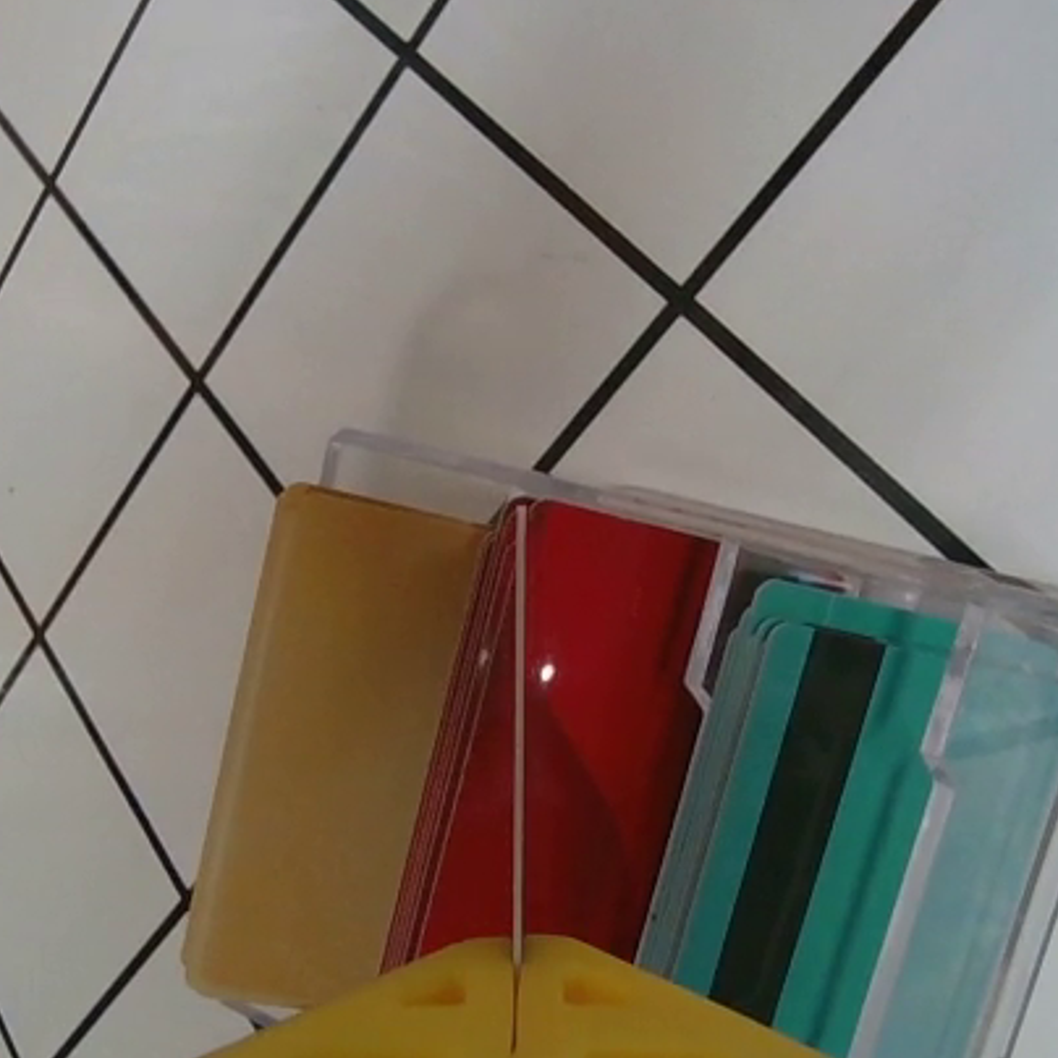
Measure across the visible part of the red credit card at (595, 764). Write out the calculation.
Physical size ≈ 3.6 cm
Edge pixels: (443, 726), (679, 785)
Size in pixels = √((679 − 443)² + (785 − 726)²) = 243 px
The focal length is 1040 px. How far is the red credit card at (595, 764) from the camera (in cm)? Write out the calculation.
Depth = focal length × physical size / size in pixels = 1040 × 3.6 / 243 = 15.4 cm
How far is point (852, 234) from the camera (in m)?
0.187
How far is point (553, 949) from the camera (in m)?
0.087
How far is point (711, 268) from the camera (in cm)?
20.1
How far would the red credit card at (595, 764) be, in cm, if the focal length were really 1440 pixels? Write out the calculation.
Depth = focal length × physical size / size in pixels = 1440 × 3.6 / 243 = 21.3 cm
